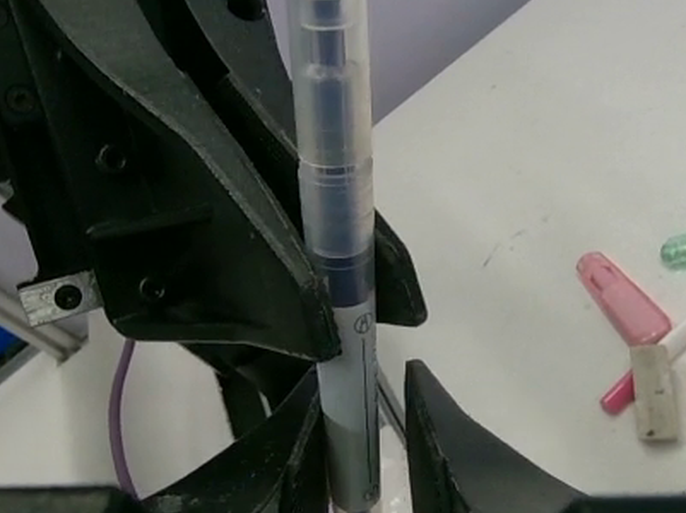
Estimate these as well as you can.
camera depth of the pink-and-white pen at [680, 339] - 39 centimetres.
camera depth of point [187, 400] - 62 centimetres.
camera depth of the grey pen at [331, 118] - 9 centimetres.
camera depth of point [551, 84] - 60 centimetres.
